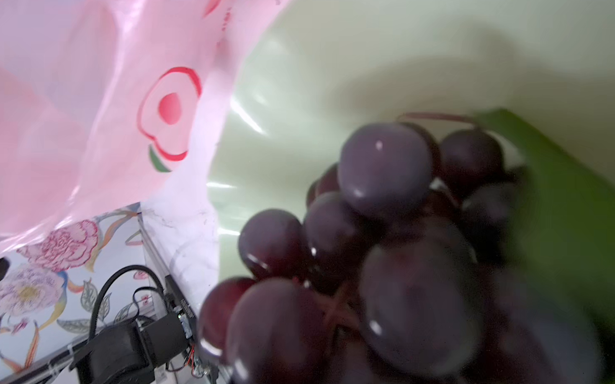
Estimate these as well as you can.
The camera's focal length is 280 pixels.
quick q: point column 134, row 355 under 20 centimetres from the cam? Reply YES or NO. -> NO
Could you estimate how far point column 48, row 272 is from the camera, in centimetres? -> 62.2
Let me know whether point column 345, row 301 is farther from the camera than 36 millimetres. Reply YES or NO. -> YES
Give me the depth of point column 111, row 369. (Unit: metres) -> 0.408
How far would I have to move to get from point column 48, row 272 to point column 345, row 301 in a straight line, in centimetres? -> 80.3
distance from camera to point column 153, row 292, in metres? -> 0.623
